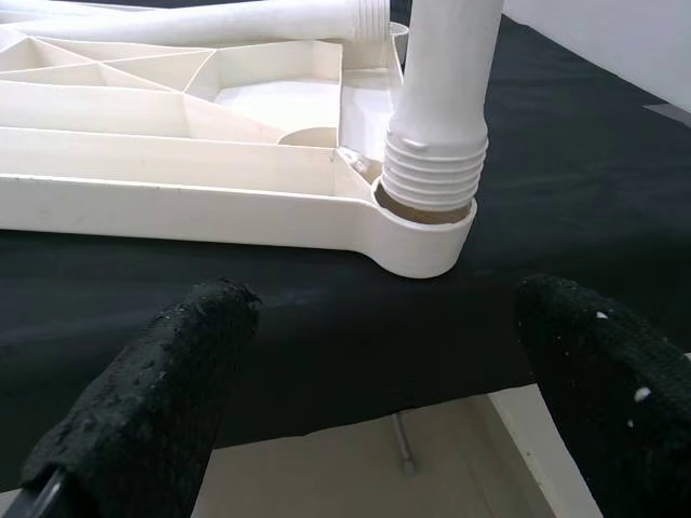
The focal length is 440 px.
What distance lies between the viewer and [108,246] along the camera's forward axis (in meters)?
0.22

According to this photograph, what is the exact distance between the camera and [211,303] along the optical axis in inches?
3.24

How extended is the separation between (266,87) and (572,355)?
0.33 m

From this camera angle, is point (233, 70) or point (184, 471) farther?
point (233, 70)

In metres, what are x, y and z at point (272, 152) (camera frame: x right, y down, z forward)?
(-0.038, -0.053, 0.221)

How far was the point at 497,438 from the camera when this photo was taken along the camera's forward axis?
0.83 m

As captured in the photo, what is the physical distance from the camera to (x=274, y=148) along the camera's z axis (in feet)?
0.72

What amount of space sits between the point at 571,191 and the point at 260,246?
212mm

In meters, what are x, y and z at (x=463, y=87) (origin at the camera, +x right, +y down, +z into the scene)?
(0.045, -0.067, 0.172)

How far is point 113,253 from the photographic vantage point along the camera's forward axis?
21.3cm

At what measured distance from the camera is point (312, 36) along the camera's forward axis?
35.7 centimetres

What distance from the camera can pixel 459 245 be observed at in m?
0.22

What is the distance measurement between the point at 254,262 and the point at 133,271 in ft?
0.18

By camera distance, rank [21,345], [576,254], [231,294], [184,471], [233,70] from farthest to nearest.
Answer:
[233,70]
[576,254]
[21,345]
[231,294]
[184,471]

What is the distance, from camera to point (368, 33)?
0.36 m

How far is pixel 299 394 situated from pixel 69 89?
21.2 cm

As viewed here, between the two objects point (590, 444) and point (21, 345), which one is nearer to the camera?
point (590, 444)

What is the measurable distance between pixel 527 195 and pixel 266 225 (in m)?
0.17

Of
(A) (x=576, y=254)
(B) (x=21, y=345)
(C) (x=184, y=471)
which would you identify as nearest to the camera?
(C) (x=184, y=471)

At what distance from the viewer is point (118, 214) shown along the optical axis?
0.21 meters

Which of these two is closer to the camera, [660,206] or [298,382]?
[298,382]

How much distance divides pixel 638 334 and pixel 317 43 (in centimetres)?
35.7

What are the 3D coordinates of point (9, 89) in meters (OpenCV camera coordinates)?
(-0.188, -0.094, 0.242)
